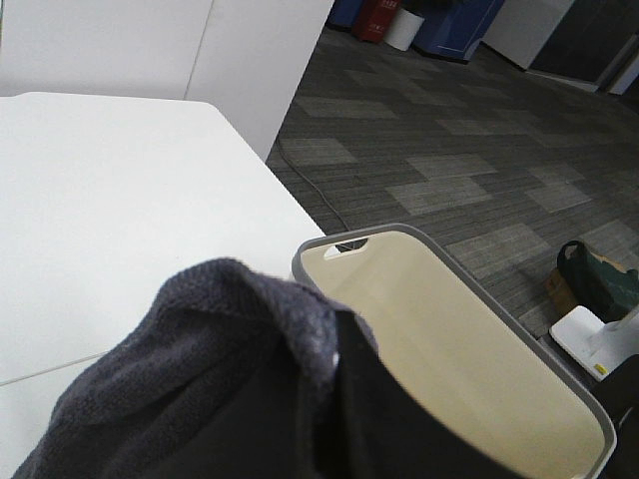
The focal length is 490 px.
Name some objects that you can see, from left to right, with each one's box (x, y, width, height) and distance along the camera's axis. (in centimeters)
- beige plastic bin: [293, 225, 323, 254], 68.7 cm
- white plastic object: [383, 8, 41, 43], 556.7 cm
- blue container: [413, 0, 91, 61], 597.6 cm
- white plastic object: [550, 306, 89, 75], 228.0 cm
- dark green bag: [557, 240, 82, 82], 252.8 cm

